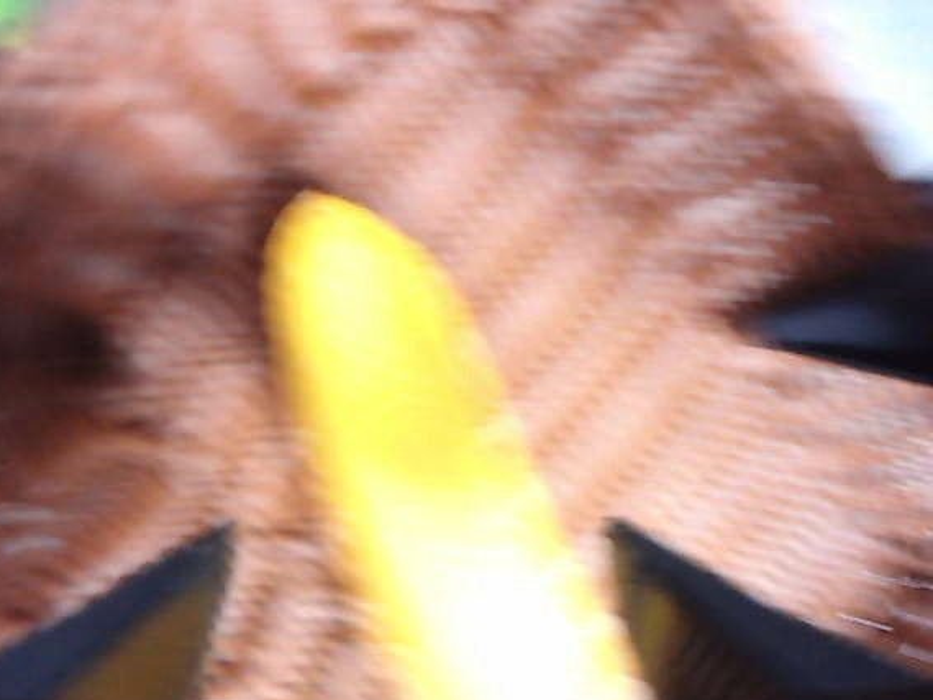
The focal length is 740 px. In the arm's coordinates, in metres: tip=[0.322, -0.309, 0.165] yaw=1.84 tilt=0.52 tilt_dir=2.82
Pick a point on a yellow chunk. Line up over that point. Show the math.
Yellow chunk: at (425, 527)
Going straight down, the gripper lands at: (364, 522)
Gap right in the picture ≈ 0.014 m
Gap up in the picture ≈ -0.002 m
Picture right, in the arm's axes = (cos(yaw), sin(yaw)) = (cos(1.84), sin(1.84)) = (-0.266, 0.964)
Picture up, in the arm's axes = (-sin(yaw), cos(yaw)) = (-0.964, -0.266)
Move = gap right · picture right + gap up · picture up = 0.014 · (-0.266, 0.964) + (-0.002) · (-0.964, -0.266) = (-0.002, 0.014) m
Target = tip + move = (0.322, -0.309) + (-0.002, 0.014) = (0.320, -0.295) m
Distance to move = √((-0.002)² + 0.014²) = 0.014 m
Already lined up (within 0.02 m)? 0.014 < 0.02, so yes
